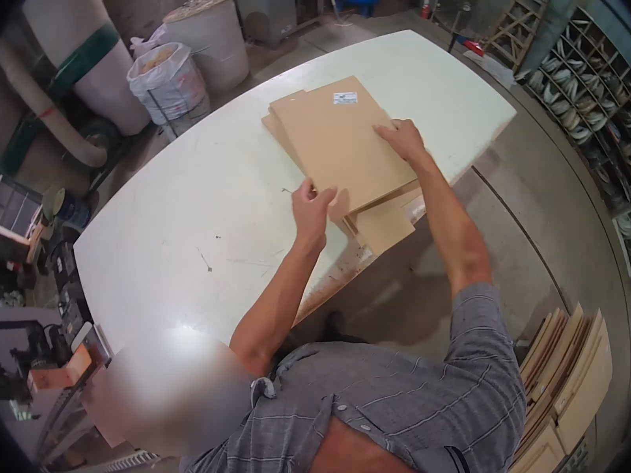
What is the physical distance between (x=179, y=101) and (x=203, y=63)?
1.216 ft

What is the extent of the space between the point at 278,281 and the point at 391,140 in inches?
14.23

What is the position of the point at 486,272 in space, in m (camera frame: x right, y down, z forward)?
(0.286, 0.064, 0.335)

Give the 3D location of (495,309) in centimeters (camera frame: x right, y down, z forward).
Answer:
(25.4, 10.7, 26.6)

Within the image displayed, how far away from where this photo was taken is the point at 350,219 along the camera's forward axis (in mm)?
544

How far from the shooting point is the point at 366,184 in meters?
0.51

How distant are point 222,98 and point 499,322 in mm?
2315

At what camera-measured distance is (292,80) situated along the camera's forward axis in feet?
2.66

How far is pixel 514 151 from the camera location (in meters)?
1.65

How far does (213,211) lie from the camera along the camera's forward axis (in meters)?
0.66

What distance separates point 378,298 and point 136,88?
2305 millimetres

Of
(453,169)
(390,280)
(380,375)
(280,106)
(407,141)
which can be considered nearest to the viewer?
(380,375)

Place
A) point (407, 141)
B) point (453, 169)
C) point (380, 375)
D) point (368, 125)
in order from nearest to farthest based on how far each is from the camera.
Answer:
point (380, 375), point (407, 141), point (368, 125), point (453, 169)

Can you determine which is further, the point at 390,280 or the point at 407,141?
the point at 390,280

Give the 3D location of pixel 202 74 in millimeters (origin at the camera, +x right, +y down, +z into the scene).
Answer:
(-902, -1259, 1451)

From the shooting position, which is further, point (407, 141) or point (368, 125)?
point (368, 125)

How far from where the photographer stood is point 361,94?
546mm

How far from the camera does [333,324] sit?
1471 millimetres

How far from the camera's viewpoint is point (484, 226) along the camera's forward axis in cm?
158.8

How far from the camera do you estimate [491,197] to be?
1625mm

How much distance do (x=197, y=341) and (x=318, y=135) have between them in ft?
2.08

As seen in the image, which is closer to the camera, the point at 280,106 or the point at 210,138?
the point at 280,106

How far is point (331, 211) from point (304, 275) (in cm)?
16.5
